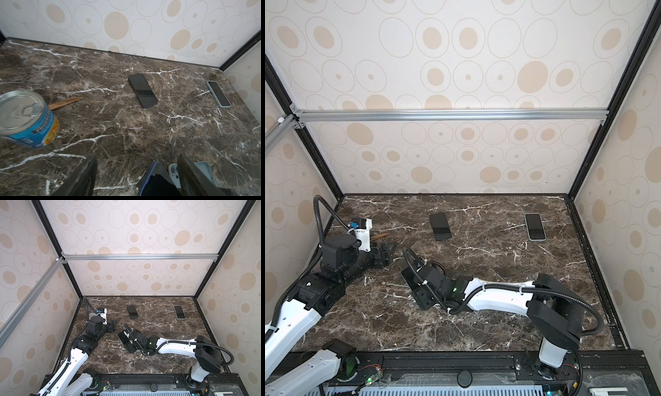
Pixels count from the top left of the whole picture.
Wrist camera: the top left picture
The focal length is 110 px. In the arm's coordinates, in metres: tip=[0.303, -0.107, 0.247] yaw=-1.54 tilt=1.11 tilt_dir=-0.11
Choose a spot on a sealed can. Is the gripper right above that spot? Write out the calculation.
Sealed can: at (20, 116)
Spot straight below the gripper: (109, 175)
Offset right in the picture ≈ -0.182 m
Offset up in the picture ≈ 0.079 m
Picture right, in the arm's axes = (cos(yaw), sin(yaw)) = (cos(-1.54), sin(-1.54)) = (0.031, -1.000)
Picture up, in the arm's axes = (-sin(yaw), cos(yaw)) = (1.000, 0.031)
Move = offset right × picture right + offset up × picture up = -0.182 × (0.031, -1.000) + 0.079 × (1.000, 0.031) = (0.073, 0.184) m
New position = tip + move = (0.303, -0.107) + (0.073, 0.184) = (0.376, 0.077) m
Distance to move = √(0.073² + 0.184²) = 0.198 m
Lined up (within 0.02 m)? 0.198 ≥ 0.02, so no
